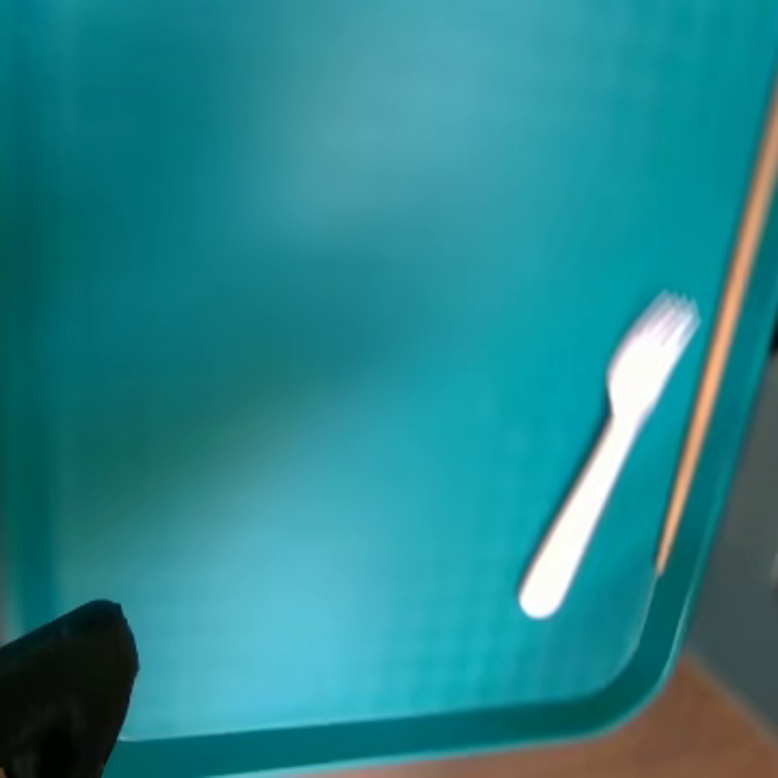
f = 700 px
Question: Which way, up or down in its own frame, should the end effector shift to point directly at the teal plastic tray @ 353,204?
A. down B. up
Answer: B

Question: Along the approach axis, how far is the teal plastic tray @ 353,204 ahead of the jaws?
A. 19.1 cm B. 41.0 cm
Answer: A

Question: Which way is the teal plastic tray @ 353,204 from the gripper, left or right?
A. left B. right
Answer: A

